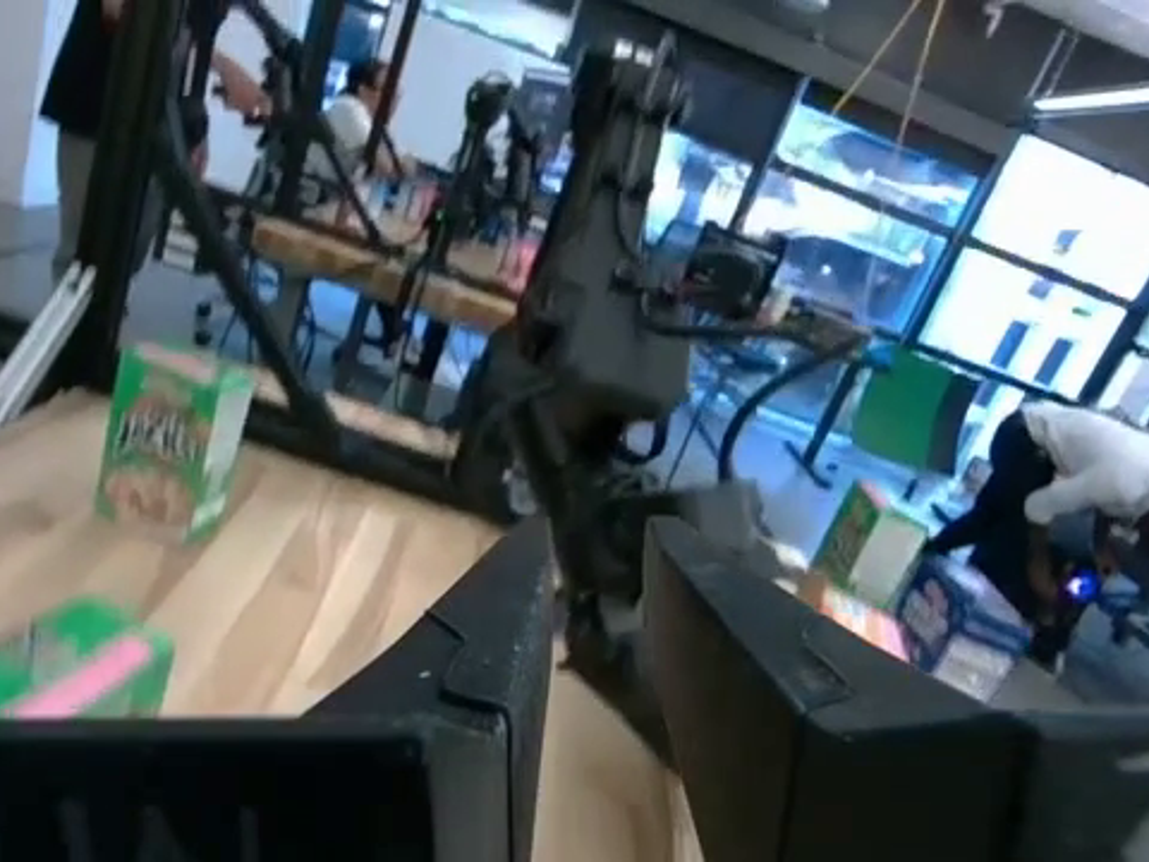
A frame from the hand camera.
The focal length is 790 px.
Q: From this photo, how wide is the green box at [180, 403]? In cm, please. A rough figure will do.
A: about 8 centimetres
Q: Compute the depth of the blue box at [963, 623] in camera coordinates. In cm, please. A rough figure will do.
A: about 46 centimetres
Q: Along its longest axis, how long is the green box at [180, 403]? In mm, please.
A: about 126 millimetres
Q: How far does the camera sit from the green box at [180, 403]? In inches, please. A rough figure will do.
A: about 20 inches
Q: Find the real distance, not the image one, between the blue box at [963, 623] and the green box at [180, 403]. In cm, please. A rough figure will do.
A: about 50 centimetres
